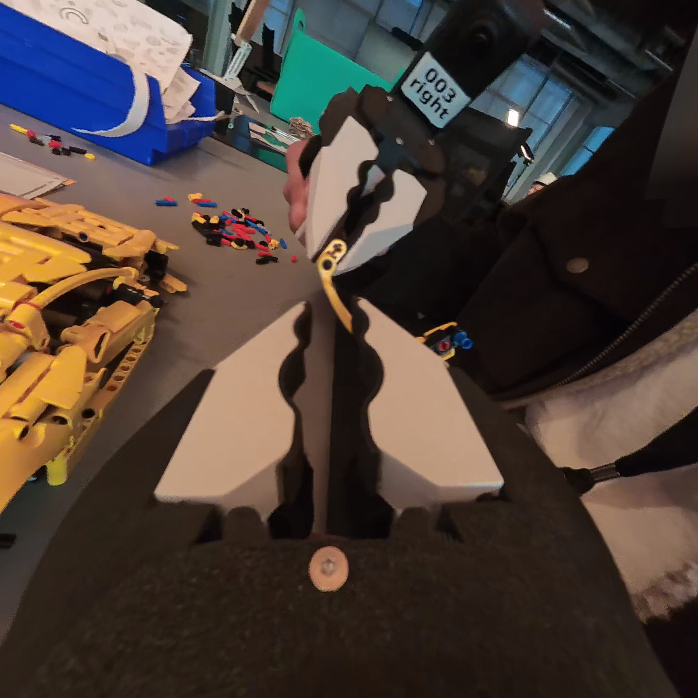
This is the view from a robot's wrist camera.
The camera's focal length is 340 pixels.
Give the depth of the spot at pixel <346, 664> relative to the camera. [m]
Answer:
roughly 0.043 m
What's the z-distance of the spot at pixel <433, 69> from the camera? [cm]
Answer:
roughly 20.1 cm
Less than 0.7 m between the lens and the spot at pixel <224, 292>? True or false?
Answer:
true
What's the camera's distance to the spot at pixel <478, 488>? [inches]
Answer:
roughly 2.6 in
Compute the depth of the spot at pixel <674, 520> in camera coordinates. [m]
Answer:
roughly 0.220 m
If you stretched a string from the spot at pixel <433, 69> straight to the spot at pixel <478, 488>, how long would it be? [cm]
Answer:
roughly 24.2 cm
